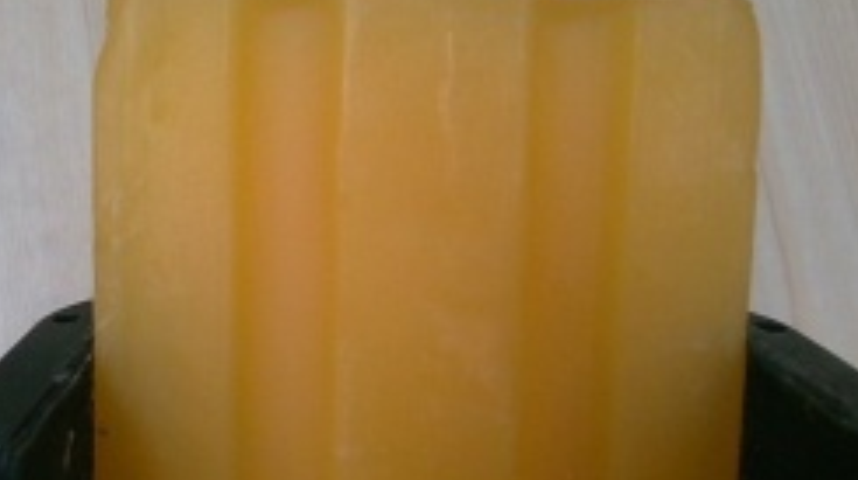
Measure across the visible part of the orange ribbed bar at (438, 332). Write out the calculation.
True span ≈ 6.5 cm
Edges: (96, 332), (744, 332)
Span in pixels = 744 - 96 = 648 px
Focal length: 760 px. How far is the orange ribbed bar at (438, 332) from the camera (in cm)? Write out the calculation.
Depth = focal length · true span / span in pixels = 760 · 6.5 / 648 = 7.6 cm
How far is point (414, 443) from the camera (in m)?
0.073
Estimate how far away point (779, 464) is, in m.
0.076
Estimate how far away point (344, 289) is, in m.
0.073
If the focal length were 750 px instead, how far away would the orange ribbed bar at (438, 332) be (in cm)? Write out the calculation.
Depth = focal length · true span / span in pixels = 750 · 6.5 / 648 = 7.5 cm
